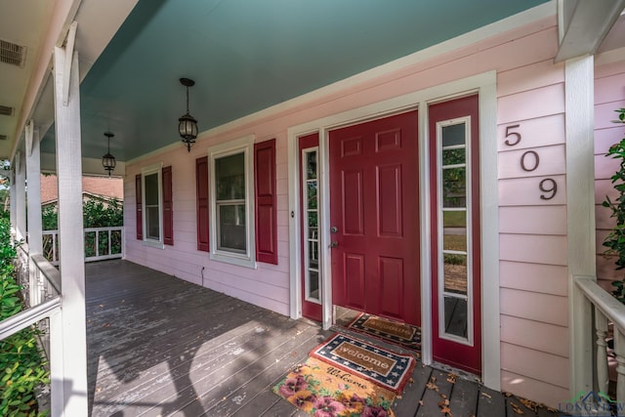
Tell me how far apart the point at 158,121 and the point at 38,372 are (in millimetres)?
3081

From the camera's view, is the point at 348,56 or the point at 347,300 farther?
the point at 347,300

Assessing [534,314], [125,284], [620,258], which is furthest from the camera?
[125,284]

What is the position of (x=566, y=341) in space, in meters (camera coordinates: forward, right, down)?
(1.53, 1.59, 0.83)

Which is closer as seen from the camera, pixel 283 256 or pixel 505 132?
pixel 505 132

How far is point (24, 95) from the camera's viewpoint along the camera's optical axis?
2.69m

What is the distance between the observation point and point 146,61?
207 centimetres

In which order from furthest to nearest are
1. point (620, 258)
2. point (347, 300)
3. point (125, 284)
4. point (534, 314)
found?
point (125, 284) > point (347, 300) > point (534, 314) > point (620, 258)

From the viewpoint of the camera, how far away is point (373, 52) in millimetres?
2012

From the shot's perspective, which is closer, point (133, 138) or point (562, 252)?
point (562, 252)

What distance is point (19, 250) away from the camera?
359 cm

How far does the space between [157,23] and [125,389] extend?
2.57m

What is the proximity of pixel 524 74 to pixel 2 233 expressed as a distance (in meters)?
5.80

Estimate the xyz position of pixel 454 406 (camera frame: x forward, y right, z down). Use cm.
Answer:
(159, 92, 128)

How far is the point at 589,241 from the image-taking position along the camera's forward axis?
1.46m

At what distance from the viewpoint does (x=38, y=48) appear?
195 centimetres

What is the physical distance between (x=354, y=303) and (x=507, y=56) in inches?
92.6

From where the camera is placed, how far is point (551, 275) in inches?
62.1

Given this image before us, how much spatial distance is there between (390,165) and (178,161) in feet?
13.3

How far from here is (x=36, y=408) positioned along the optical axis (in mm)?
1641

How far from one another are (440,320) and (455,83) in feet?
6.16

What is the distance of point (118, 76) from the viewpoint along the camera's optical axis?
7.59 ft

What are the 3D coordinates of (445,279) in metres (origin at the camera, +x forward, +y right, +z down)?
(1.99, 1.08, 0.58)
